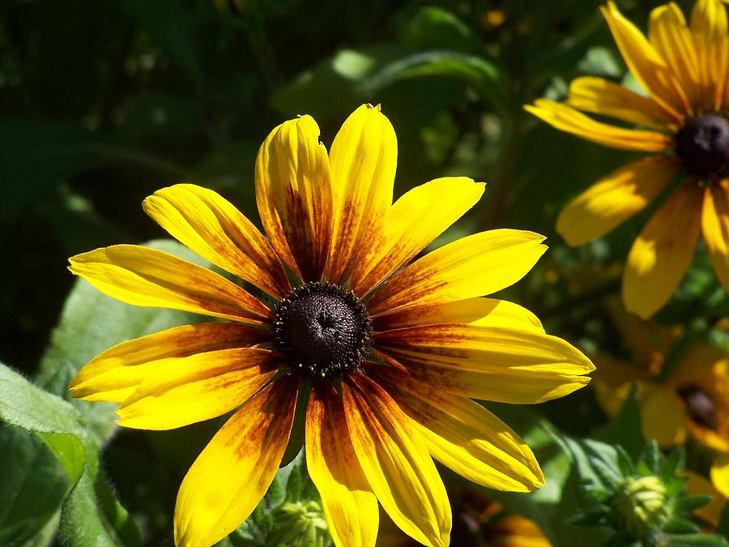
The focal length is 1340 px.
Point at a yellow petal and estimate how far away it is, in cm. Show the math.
Pixel: (488, 361)
Edge pixels: (375, 344), (594, 369)
Apparent span = sqrt((594 - 375)^2 + (369 - 344)^2) = 220 px
Actual span ≈ 3.8 cm
Depth = focal length * actual span / apparent span = 1340 * 3.8 / 220 = 23.1 cm
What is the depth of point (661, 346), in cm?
36.8
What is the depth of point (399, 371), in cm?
24.1
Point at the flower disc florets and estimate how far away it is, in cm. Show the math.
Pixel: (322, 330)
Edge pixels: (280, 301), (364, 358)
Apparent span = sqrt((364 - 280)^2 + (358 - 301)^2) = 102 px
Actual span ≈ 1.8 cm
Depth = focal length * actual span / apparent span = 1340 * 1.8 / 102 = 23.6 cm
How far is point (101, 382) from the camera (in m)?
0.220
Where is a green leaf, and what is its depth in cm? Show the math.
Pixel: (101, 334)
Edge pixels: (57, 394), (177, 243)
Apparent span = sqrt((177 - 57)^2 + (394 - 243)^2) = 193 px
Actual span ≈ 4.0 cm
Depth = focal length * actual span / apparent span = 1340 * 4.0 / 193 = 27.8 cm
